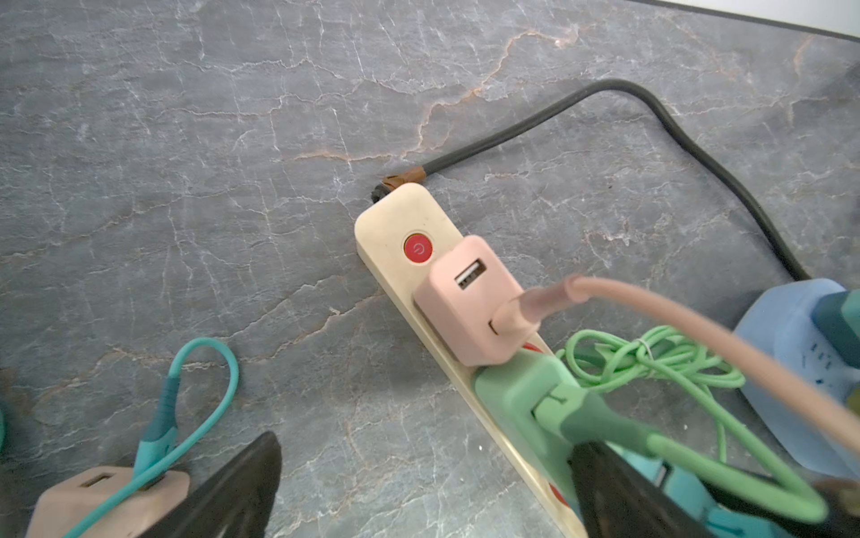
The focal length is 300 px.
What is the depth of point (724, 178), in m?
0.243
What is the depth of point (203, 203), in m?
0.168
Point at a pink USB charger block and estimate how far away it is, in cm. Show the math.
Pixel: (470, 284)
Endpoints: (439, 258), (513, 354)
Size in pixels = sqrt((513 - 439)**2 + (354 - 258)**2) = 121 px
Physical size ~ 4.0 cm
Depth = focal length * physical size / size in pixels = 300 * 4.0 / 121 = 9.9 cm
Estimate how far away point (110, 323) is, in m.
0.147
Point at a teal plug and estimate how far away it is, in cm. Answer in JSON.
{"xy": [156, 443], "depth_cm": 12.0}
